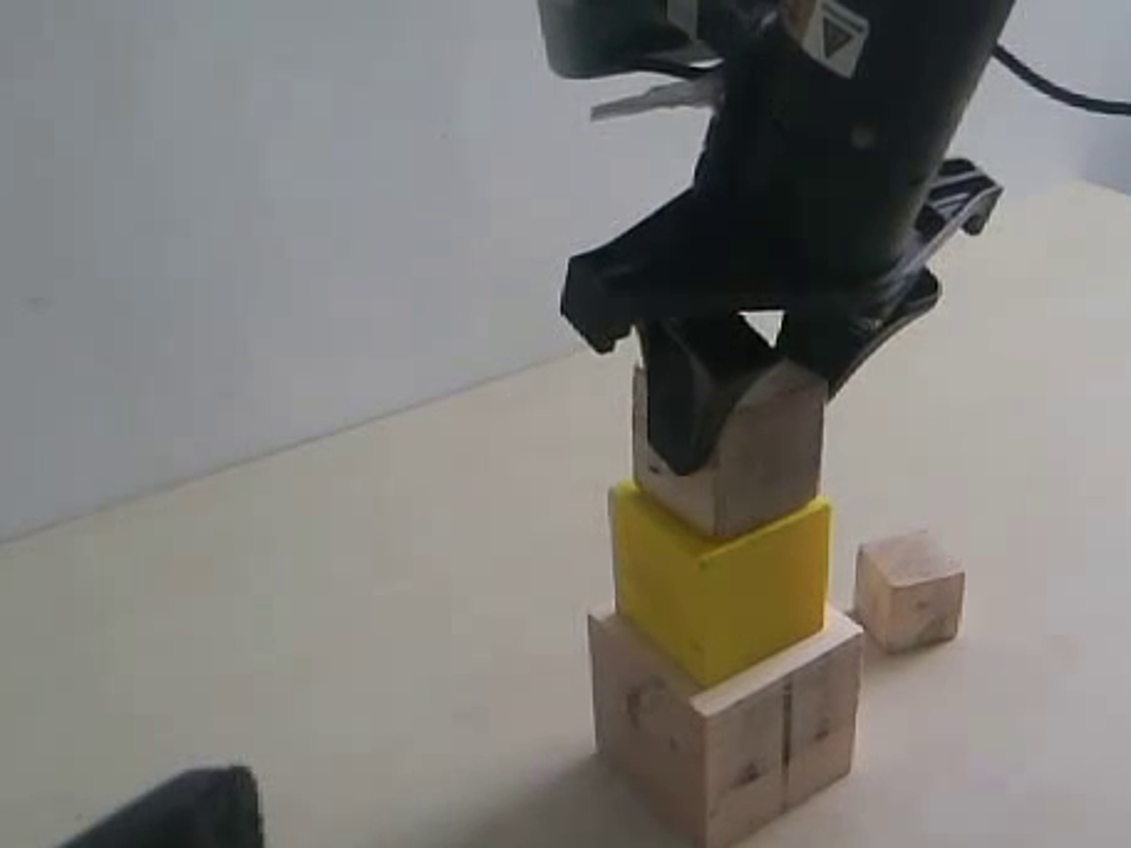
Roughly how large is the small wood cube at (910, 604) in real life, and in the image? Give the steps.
Actual span ≈ 5.5 cm
Edges: (910, 534), (910, 648)
Span in pixels = 648 - 534 = 114 px
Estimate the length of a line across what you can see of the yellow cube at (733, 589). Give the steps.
Actual span ≈ 8.1 cm
Edges: (615, 579), (825, 598)
Span in pixels = √((825 - 615)² + (598 - 579)²) = 211 px
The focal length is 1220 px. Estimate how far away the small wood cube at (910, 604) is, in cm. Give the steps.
Depth = focal length × actual span / span in pixels = 1220 × 5.5 / 114 = 58.9 cm
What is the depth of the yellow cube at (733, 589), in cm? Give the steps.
Depth = focal length × actual span / span in pixels = 1220 × 8.1 / 211 = 46.8 cm
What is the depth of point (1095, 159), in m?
1.096
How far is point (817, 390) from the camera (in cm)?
42.3
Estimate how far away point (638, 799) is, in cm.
50.9
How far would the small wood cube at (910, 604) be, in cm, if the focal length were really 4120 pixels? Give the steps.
Depth = focal length × actual span / span in pixels = 4120 × 5.5 / 114 = 198.8 cm
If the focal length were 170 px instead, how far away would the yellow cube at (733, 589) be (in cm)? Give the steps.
Depth = focal length × actual span / span in pixels = 170 × 8.1 / 211 = 6.5 cm
